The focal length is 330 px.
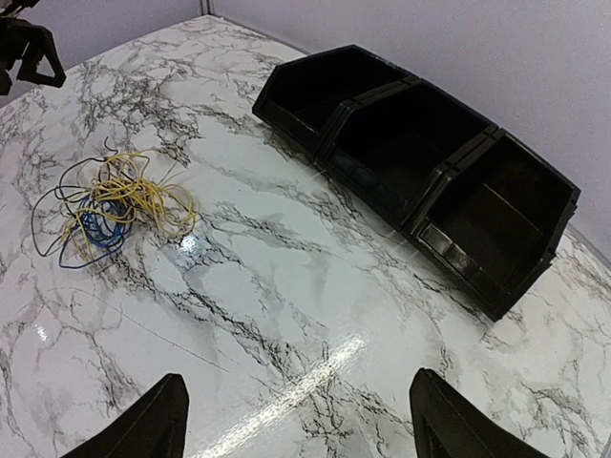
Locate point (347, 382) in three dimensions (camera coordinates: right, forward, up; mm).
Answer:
(39, 236, -121)

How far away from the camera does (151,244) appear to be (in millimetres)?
308

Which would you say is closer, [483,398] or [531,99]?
[483,398]

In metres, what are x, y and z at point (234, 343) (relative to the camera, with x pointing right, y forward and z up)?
(-0.051, 0.253, -0.094)

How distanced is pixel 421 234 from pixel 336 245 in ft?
0.266

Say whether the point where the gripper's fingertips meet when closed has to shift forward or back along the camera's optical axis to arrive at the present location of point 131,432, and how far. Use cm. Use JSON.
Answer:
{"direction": "back", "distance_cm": 3.4}

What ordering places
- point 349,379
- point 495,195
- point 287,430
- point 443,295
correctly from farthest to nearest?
1. point 495,195
2. point 443,295
3. point 349,379
4. point 287,430

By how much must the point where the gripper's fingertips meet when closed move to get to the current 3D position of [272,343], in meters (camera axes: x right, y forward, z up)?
(-0.021, 0.161, -0.042)

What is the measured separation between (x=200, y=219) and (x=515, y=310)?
1.088 ft

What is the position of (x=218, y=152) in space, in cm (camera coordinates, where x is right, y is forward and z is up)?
(-9.8, 39.1, 9.1)

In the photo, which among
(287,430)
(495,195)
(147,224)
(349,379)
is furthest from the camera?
(495,195)

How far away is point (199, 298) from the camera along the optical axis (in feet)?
0.905

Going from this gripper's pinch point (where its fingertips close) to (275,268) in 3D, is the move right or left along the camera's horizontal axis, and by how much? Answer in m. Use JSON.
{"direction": "left", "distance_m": 0.021}

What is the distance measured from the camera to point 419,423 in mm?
85

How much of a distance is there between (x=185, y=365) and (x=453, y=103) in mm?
391

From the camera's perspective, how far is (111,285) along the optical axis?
0.912 feet

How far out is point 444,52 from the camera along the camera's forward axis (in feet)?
1.268

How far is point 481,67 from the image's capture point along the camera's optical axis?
1.168 ft

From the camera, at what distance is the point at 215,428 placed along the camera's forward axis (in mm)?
210

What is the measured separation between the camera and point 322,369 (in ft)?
0.795

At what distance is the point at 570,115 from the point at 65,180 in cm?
64.9

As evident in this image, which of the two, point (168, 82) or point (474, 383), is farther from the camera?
point (168, 82)

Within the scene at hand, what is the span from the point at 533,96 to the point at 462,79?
0.106 m

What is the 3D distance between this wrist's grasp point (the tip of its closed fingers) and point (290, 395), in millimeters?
156

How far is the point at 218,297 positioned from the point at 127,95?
0.416 m

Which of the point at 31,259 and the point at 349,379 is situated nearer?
the point at 349,379

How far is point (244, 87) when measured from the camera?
0.486 m
